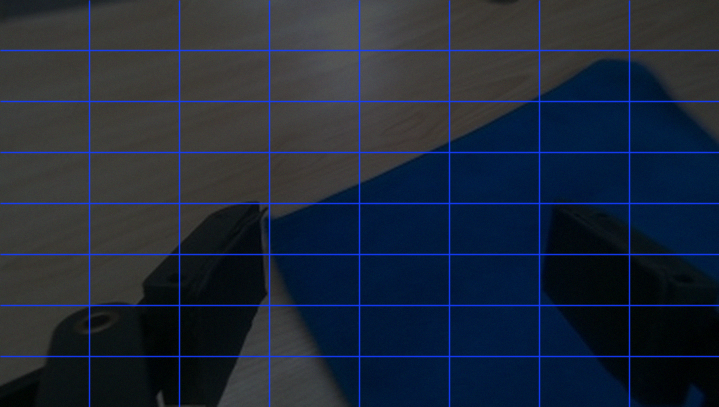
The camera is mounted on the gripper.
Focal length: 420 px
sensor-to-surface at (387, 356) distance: 179 mm
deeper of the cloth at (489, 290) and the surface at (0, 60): The surface at (0, 60)
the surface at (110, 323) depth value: 62 mm
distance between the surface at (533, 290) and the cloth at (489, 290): 23 mm
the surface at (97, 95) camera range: 242 mm
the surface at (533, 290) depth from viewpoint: 204 mm
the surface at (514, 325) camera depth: 193 mm
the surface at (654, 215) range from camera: 243 mm
